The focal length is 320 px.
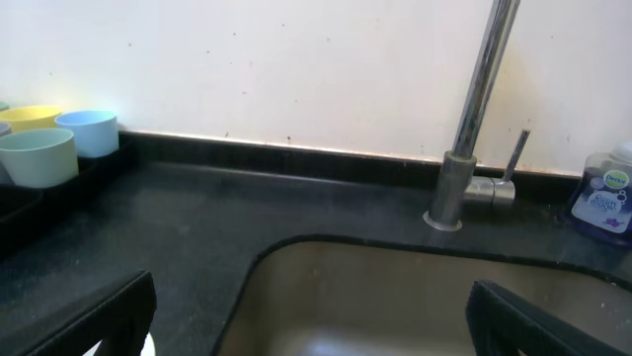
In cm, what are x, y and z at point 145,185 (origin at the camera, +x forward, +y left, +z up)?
(46.7, 24.4, -0.6)

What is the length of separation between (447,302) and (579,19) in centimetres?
39.2

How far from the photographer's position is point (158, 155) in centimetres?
52.7

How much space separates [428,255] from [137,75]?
0.49 metres

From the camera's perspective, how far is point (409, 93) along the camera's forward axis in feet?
1.52

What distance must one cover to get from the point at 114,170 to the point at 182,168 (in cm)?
9.5

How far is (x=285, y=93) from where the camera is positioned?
48.5cm

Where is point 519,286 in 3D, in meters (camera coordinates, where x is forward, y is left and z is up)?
(0.346, -0.222, -0.113)

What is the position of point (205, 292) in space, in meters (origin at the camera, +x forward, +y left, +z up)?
(0.298, 0.100, -0.102)

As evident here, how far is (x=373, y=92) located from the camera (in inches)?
18.51

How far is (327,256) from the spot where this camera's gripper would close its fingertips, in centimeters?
26.5

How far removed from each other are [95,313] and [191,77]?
18.82 inches

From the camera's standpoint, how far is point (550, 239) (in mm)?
401

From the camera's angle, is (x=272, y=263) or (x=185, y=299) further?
(x=272, y=263)

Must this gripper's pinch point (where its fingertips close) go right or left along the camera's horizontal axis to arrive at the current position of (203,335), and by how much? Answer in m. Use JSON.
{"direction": "left", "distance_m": 0.088}

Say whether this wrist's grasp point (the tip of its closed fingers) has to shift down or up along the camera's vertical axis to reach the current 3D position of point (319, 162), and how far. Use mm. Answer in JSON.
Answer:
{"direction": "up", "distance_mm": 59}

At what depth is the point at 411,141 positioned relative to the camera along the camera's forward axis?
495mm

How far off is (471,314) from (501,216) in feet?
1.33

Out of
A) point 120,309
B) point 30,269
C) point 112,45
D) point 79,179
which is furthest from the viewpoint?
point 112,45

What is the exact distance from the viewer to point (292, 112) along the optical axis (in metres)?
0.50

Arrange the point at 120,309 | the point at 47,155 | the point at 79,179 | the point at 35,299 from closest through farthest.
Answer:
the point at 120,309 → the point at 35,299 → the point at 47,155 → the point at 79,179

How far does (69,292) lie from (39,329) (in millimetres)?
288

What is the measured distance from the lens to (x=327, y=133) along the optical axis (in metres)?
0.51

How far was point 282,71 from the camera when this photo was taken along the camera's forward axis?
1.546 feet

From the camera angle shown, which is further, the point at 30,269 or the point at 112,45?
the point at 112,45

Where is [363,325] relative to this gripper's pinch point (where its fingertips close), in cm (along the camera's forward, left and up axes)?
(19.2, -4.5, -10.0)
